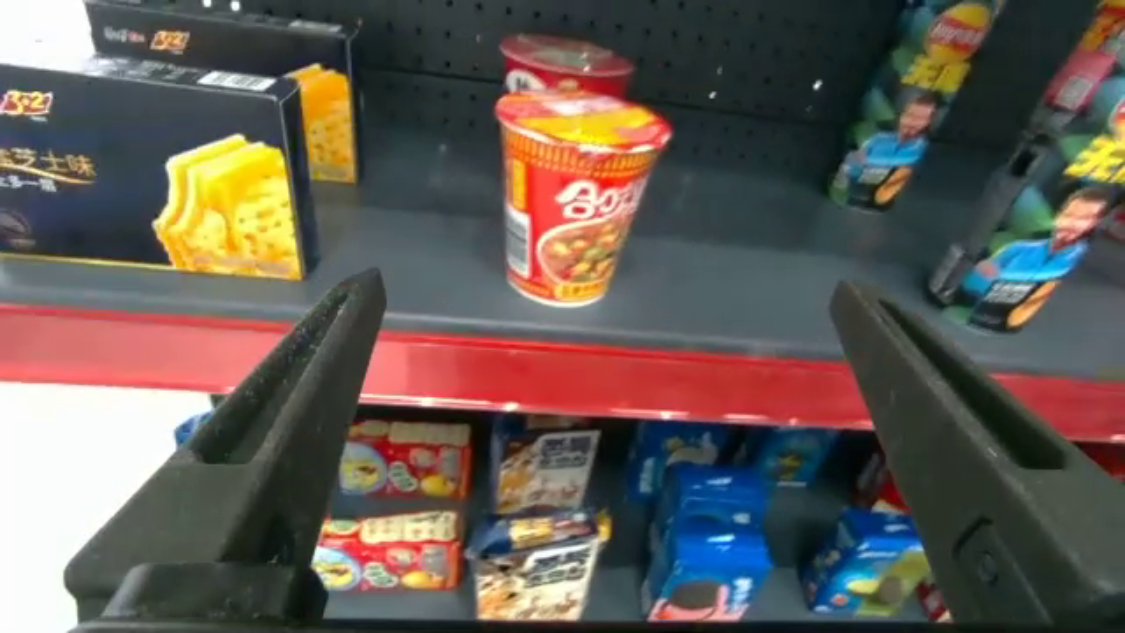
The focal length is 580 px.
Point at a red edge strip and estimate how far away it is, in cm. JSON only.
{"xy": [64, 345], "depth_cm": 27.6}
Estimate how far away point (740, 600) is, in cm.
56.5
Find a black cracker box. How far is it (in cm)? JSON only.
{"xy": [185, 34], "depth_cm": 35.5}
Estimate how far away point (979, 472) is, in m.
0.08
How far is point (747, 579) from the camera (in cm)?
54.8
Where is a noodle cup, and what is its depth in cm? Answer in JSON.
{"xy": [584, 139], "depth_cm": 26.9}
